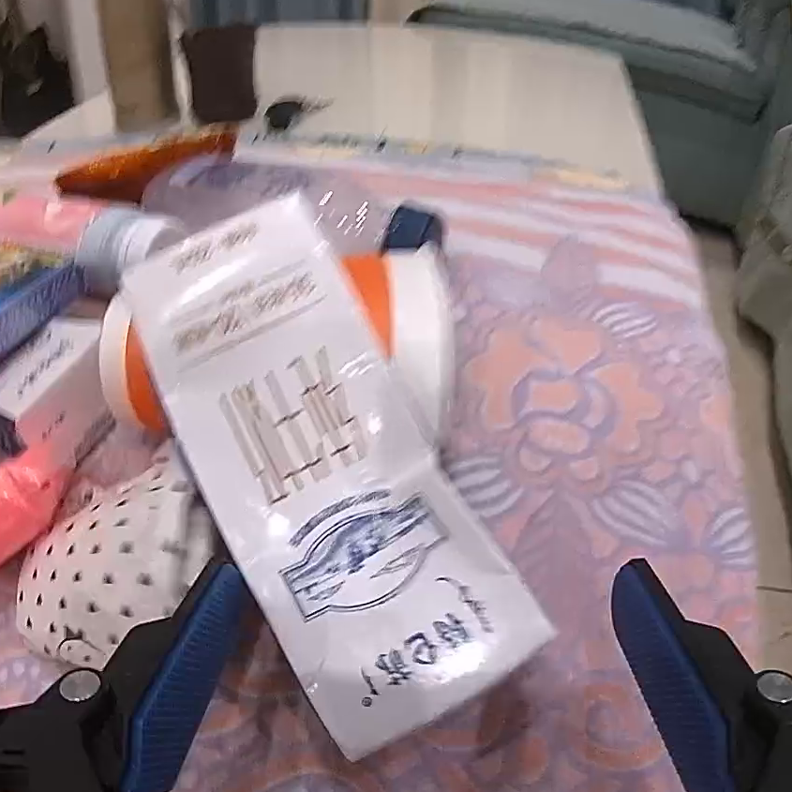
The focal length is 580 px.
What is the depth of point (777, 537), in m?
0.63
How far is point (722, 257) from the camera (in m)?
1.08
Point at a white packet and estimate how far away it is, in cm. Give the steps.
Position in the image: (332, 472)
Edge pixels: (220, 531), (415, 419)
Apparent size = sqrt((415 - 220)^2 + (531 - 419)^2) = 225 px
True size: about 5.1 cm
Depth = focal length * true size / apparent size = 580 * 5.1 / 225 = 13.1 cm
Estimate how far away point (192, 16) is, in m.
1.71
